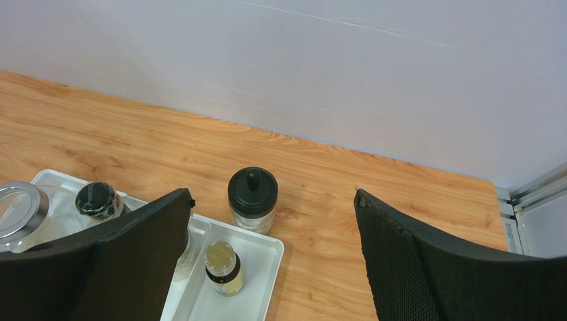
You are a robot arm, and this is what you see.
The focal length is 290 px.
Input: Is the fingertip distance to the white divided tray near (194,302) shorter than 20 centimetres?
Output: no
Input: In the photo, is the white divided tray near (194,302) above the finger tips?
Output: no
